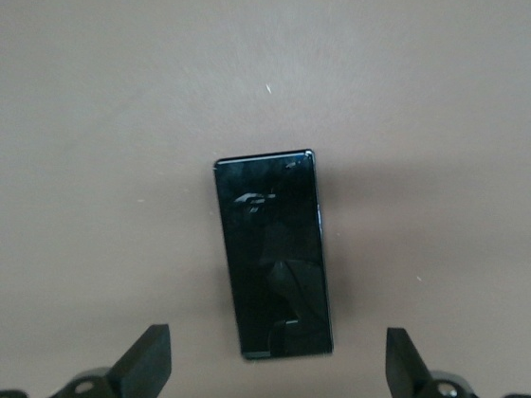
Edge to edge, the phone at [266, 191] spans 6.8 cm.
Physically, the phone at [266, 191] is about 15.4 cm in length.
